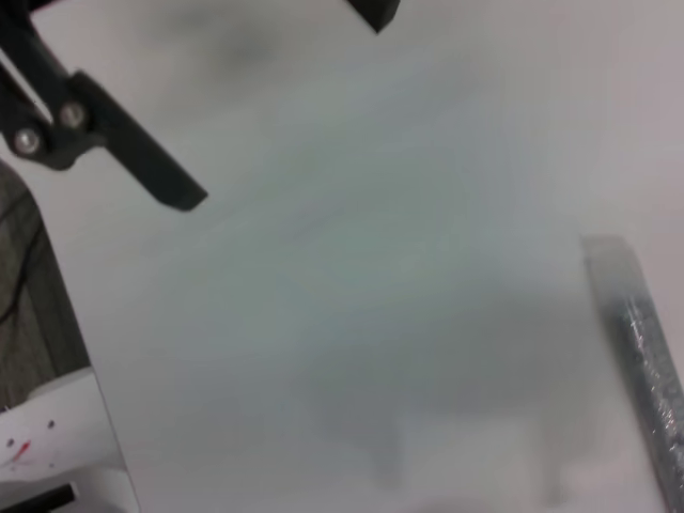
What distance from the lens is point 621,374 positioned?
21.3 centimetres

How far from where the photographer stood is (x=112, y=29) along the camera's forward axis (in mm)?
260

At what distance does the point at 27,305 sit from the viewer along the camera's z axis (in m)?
1.268

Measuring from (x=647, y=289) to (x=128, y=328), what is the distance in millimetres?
184

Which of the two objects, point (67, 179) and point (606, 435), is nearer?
point (606, 435)

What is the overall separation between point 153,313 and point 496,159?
0.137m

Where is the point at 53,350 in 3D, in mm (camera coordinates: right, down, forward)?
(-562, 176, 1244)

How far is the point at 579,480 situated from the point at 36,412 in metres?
0.796

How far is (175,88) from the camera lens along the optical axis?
25.2 cm

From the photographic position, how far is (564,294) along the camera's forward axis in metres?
0.219

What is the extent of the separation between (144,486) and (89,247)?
9.2cm

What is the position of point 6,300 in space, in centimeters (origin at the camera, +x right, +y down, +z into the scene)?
(-66.9, 8.4, 127.8)

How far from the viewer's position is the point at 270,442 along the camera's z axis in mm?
230

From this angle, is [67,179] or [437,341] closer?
[437,341]

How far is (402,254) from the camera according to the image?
0.754 feet

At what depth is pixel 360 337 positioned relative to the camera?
229mm

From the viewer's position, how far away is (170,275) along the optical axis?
0.244 meters

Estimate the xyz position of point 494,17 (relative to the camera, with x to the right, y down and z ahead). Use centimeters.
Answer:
(5.2, -8.6, 23.4)

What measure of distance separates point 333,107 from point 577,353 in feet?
0.400

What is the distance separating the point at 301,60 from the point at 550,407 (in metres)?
0.153
